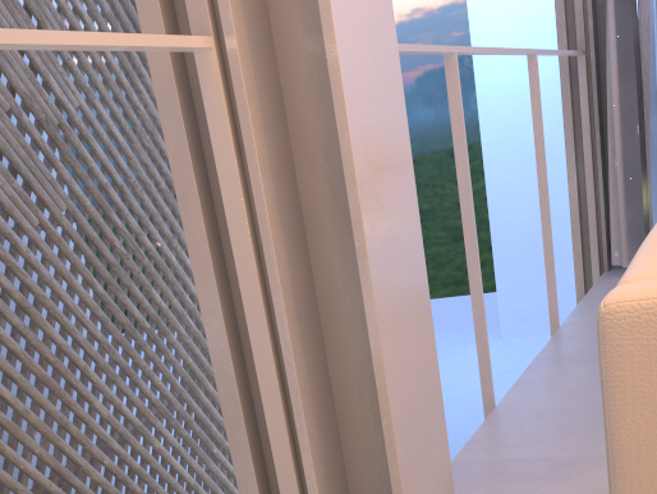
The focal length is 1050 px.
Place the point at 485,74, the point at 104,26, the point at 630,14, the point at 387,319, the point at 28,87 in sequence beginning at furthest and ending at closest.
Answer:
1. the point at 485,74
2. the point at 104,26
3. the point at 28,87
4. the point at 630,14
5. the point at 387,319

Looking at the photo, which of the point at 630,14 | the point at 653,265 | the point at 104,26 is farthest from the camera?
the point at 104,26

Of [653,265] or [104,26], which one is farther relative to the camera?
[104,26]

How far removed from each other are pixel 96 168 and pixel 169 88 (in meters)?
3.05

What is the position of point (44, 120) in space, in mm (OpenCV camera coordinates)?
(-895, -367, 3607)

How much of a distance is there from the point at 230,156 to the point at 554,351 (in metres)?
1.11

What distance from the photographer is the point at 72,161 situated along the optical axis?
3.74 metres

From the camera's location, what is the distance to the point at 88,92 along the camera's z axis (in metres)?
3.95

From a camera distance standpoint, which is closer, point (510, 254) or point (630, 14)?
point (630, 14)

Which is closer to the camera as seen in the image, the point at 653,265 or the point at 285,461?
the point at 653,265

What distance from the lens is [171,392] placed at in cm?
430

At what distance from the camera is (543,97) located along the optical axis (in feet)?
29.0

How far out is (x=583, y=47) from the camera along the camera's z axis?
2.60 m

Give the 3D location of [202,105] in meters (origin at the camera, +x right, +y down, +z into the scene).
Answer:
(-0.10, -0.11, 0.93)

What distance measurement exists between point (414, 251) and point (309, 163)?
0.12 meters

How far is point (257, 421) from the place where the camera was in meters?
0.95

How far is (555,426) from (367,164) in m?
0.66

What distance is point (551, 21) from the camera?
8758 mm

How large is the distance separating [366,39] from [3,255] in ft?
8.24

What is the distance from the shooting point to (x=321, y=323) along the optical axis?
0.97 m

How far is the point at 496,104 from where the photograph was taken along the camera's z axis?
8.98m

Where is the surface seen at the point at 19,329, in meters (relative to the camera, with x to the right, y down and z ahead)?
(-0.92, 0.24, 3.22)

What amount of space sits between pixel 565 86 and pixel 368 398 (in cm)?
181
